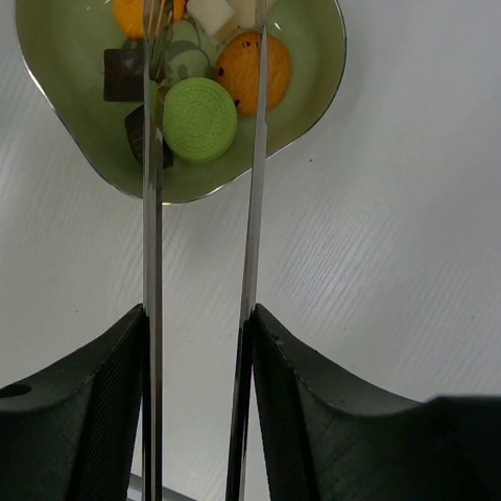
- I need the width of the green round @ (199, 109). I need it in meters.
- around 0.040m
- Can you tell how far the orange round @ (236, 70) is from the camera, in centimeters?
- around 21.7cm
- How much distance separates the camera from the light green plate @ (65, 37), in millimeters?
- around 214mm
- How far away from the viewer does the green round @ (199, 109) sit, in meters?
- around 0.218m
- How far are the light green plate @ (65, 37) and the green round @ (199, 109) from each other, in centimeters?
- around 8.0cm
